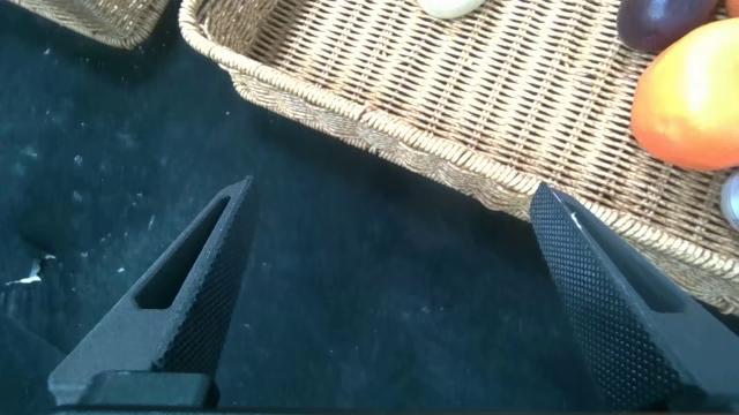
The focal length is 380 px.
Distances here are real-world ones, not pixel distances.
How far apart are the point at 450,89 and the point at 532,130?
0.197 feet

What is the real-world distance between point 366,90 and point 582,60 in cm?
14.3

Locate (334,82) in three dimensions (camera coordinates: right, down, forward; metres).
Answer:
(-0.023, -0.092, 0.267)

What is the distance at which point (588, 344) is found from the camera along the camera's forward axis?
89 millimetres

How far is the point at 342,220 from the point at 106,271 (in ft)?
0.594

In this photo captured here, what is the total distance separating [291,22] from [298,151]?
10.0 cm

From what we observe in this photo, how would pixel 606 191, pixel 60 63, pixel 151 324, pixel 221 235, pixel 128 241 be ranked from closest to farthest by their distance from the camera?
pixel 151 324
pixel 221 235
pixel 606 191
pixel 128 241
pixel 60 63

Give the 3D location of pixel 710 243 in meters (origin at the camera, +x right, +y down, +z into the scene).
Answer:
(0.199, 0.019, 0.215)

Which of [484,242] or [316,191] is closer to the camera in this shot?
[484,242]

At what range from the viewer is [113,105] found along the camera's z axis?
300 millimetres

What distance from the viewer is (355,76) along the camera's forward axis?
266 millimetres

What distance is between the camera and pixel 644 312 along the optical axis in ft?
0.243

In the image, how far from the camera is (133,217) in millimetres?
280

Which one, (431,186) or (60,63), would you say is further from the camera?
(60,63)

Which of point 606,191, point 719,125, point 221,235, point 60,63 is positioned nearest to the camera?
point 221,235

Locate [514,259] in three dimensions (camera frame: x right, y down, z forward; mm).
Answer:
(91, 30, 231)

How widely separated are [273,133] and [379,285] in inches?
5.26

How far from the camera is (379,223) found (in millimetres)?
249

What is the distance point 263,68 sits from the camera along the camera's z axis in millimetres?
205

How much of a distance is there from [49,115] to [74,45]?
0.065 meters

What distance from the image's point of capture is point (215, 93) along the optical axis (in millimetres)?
287

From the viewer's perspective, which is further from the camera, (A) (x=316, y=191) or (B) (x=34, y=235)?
(B) (x=34, y=235)

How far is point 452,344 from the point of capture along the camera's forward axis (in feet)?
0.750
